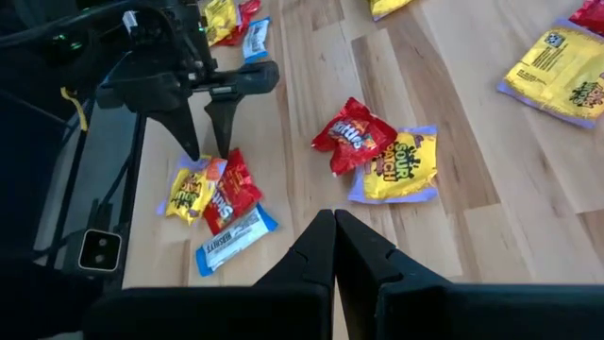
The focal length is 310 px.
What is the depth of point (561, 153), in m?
0.25
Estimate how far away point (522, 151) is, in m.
0.26
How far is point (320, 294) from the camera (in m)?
0.04
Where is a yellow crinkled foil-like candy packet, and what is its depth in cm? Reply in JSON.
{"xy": [393, 179], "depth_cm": 27.6}
